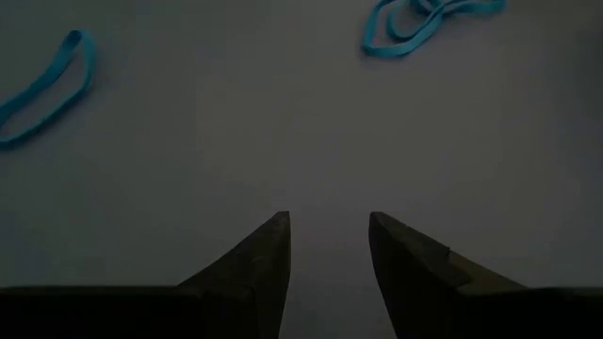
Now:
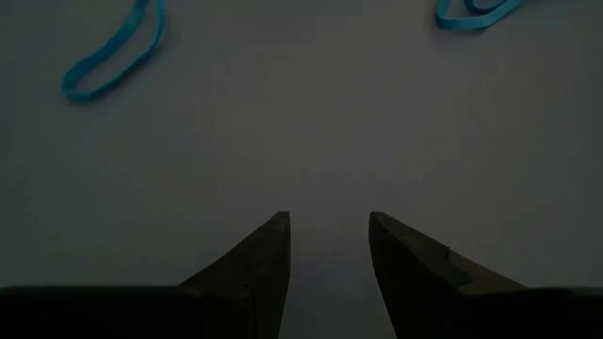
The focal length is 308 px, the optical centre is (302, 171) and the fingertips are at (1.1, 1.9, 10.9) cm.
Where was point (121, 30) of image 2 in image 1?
[45, 73]
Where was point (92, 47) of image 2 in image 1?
[13, 92]
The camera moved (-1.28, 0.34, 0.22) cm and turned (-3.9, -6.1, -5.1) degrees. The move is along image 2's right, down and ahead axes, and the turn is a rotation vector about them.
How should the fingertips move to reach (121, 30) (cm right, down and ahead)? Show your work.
Match in image 1: (45, 73)
Lens distortion: small
Corrected for the turn = (45, 73) rotated by (3.9, 6.1, 5.1) degrees = (100, 38)
Disparity in x = 100 - 121 = -21 px
Pixels from centre = 100 - 302 = -202 px
Depth = (focal length * move right - pixels from centre * move ahead) / disparity = (308 * (-1.28) - (-202) * 0.22) / (-21) = (-394.24 - (-44.44)) / (-21) = -349.8 / (-21) = 16.7 cm
Right of the camera: about -10.0 cm
Down from the camera: about -7.7 cm
Offset = (right, down, depth) - fingertips = (-10.0, -7.7, 16.7) - (1.1, 1.9, 10.9) = (-11.1, -9.6, 5.8) cm
If I closed now, would that point be between the fingertips? no
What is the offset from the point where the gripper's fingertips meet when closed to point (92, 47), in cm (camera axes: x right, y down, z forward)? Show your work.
Match in image 1: (13, 92)
Lens distortion: small
Corrected for the turn = (13, 92) rotated by (3.9, 6.1, 5.1) degrees = (72, 55)
Disparity in x = 72 - 92 = -20 px
Pixels from centre = 72 - 302 = -230 px
Depth = (focal length * move right - pixels from centre * move ahead) / disparity = (308 * (-1.28) - (-230) * 0.22) / (-20) = (-394.24 - (-50.6)) / (-20) = -343.64 / (-20) = 17.2 cm
Right of the camera: about -12.0 cm
Down from the camera: about -7.0 cm
Offset = (right, down, depth) - fingertips = (-12.0, -7.0, 17.2) - (1.1, 1.9, 10.9) = (-13.1, -8.9, 6.3) cm
If I closed now, would that point be between the fingertips? no
